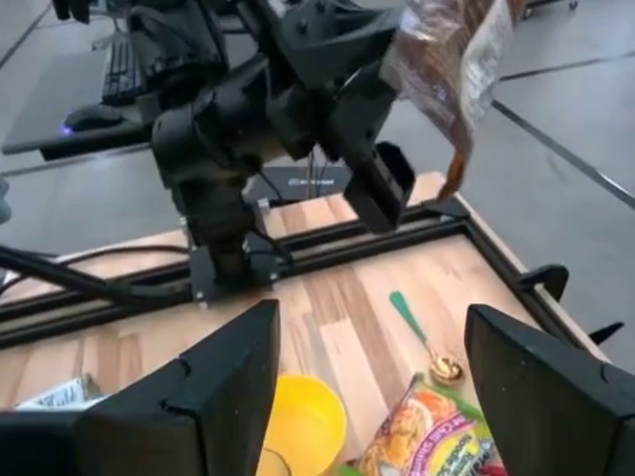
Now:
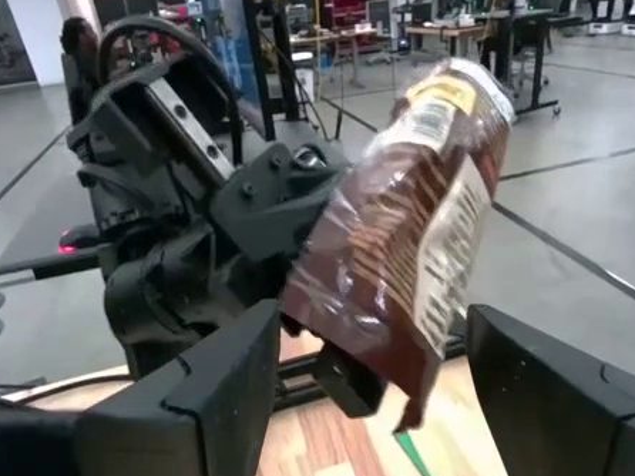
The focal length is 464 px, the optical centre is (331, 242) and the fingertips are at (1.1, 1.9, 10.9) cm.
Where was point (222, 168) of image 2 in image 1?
[277, 7]
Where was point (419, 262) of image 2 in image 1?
[461, 70]
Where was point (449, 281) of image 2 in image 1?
[480, 90]
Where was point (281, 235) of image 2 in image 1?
[335, 65]
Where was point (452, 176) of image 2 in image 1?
[488, 5]
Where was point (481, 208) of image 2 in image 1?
[506, 39]
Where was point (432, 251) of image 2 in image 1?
[470, 65]
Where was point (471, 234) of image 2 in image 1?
[499, 57]
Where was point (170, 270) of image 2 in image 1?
[224, 105]
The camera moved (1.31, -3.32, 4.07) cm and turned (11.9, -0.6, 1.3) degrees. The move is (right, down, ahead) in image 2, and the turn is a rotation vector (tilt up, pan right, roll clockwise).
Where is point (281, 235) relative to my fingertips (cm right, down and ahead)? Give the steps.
Same point in image 1: (335, 65)
Lens distortion: small
With the camera's turn undone = (335, 65) rotated by (-11.9, 0.6, -1.3) degrees = (337, 169)
Disparity in y = 169 − 235 = -66 px
Pixels from centre = 169 − 242 = -73 px
Depth = (focal length × move down − pixels from centre × move ahead) / disparity = (464 × (-3.32) − (-73) × 4.07) / (-66) = (-1540.48 − (-297.11)) / (-66) = -1243.37 / (-66) = 18.8 cm
Right of the camera = (x − centre x) × depth / focal length = (281 − 331) × 18.8 / 464 = -2.0 cm
Down from the camera = (y − centre y) × depth / focal length = (235 − 242) × 18.8 / 464 = -0.3 cm
From the fingertips = (right, down, depth) − fingertips = (-2.0, -0.3, 18.8) − (1.1, 1.9, 10.9) = (-3.1, -2.2, 7.9) cm
Would the fingertips close on that exact spot? no
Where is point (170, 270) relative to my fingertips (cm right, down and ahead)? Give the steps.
Same point in image 1: (224, 105)
Lens distortion: small
With the camera's turn undone = (224, 105) rotated by (-11.9, 0.6, -1.3) degrees = (231, 208)
Disparity in y = 208 − 270 = -62 px
Pixels from centre = 208 − 242 = -34 px
Depth = (focal length × move down − pixels from centre × move ahead) / disparity = (464 × (-3.32) − (-34) × 4.07) / (-62) = (-1540.48 − (-138.38)) / (-62) = -1402.1 / (-62) = 22.6 cm
Right of the camera = (x − centre x) × depth / focal length = (170 − 331) × 22.6 / 464 = -7.8 cm
Down from the camera = (y − centre y) × depth / focal length = (270 − 242) × 22.6 / 464 = 1.4 cm
From the fingertips = (right, down, depth) − fingertips = (-7.8, 1.4, 22.6) − (1.1, 1.9, 10.9) = (-8.9, -0.5, 11.7) cm
Would the fingertips close on that exact spot? no
